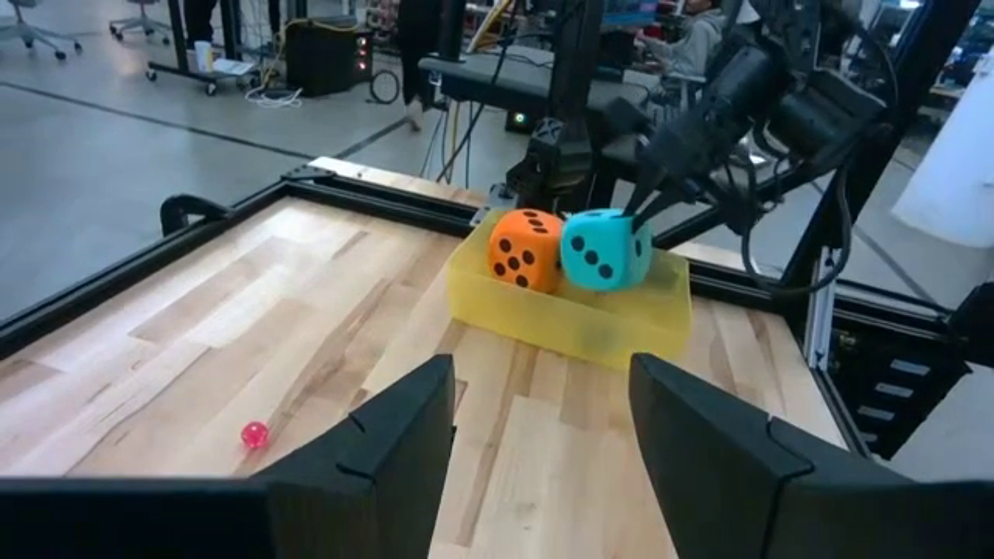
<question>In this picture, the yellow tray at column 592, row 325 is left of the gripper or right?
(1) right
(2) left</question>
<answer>(1)</answer>
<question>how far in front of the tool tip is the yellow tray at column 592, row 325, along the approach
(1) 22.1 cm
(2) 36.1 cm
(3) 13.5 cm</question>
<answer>(2)</answer>
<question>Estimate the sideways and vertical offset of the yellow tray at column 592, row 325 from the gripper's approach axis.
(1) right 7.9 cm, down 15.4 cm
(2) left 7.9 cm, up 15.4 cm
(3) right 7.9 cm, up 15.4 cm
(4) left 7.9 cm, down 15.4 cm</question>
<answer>(1)</answer>
